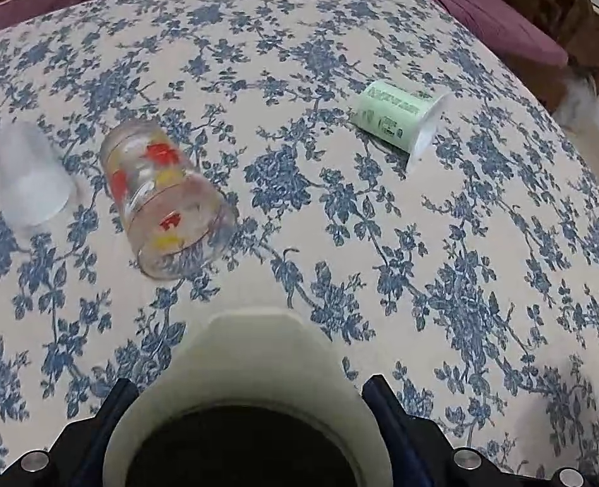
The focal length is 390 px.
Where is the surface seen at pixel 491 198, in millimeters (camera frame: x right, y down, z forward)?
(181, -45, 332)

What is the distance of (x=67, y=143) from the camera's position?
0.297 meters

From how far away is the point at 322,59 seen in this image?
409mm

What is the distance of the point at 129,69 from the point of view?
36.3 cm

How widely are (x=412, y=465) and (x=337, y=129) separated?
0.309 metres

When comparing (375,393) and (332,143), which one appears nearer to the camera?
(375,393)

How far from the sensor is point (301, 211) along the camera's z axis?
0.939 feet

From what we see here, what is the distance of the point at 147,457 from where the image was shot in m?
0.072

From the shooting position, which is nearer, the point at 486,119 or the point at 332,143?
the point at 332,143

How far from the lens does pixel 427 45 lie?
0.481 meters

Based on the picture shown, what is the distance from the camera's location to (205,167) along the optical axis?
11.70 inches

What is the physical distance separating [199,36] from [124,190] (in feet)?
0.964

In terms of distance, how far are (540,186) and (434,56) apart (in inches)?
8.98

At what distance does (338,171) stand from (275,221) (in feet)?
0.245

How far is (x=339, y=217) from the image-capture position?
0.956 feet

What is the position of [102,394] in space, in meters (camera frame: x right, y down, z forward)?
(-0.117, 0.089, 0.199)

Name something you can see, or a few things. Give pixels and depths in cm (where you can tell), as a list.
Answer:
- green yogurt cup (401,119): 30.3 cm
- clear plastic cup (28,178)
- tall pale grey-green cup (253,377): 7.6 cm

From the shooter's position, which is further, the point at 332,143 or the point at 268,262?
the point at 332,143
